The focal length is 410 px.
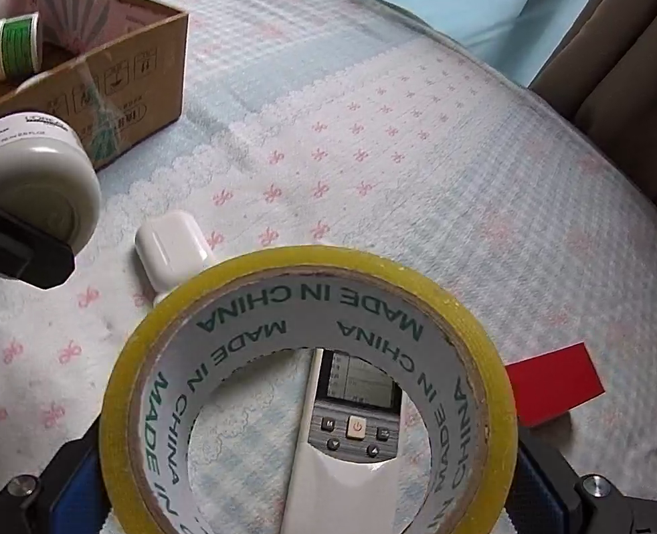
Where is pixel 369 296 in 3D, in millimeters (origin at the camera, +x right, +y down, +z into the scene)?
(11, 8, 107)

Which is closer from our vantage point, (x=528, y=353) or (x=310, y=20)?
(x=528, y=353)

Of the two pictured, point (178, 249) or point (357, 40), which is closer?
point (178, 249)

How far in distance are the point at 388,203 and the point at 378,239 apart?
41 millimetres

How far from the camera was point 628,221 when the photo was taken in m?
0.447

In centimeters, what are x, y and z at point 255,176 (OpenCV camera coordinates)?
(-5.5, -6.9, 30.6)

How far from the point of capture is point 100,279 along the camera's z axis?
22.7cm

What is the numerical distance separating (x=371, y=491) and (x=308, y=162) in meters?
0.246

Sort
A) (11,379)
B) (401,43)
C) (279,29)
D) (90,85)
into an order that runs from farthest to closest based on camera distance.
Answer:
(401,43)
(279,29)
(90,85)
(11,379)

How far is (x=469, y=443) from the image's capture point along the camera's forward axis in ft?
0.275

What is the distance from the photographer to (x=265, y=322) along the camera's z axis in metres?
0.113

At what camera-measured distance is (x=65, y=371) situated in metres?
0.186

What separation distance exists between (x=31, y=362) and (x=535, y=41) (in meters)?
0.998

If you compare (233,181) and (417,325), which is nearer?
(417,325)

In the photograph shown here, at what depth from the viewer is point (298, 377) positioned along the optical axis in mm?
226

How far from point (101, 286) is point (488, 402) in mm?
226

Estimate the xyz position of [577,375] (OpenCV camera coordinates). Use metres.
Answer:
(0.168, 0.070, 0.231)

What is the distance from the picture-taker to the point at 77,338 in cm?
20.0

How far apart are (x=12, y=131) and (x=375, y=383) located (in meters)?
0.208

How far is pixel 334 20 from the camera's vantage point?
526 millimetres

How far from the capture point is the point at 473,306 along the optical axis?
28.8cm

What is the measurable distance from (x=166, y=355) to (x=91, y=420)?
0.430 feet

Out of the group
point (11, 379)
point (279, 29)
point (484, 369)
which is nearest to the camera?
point (484, 369)
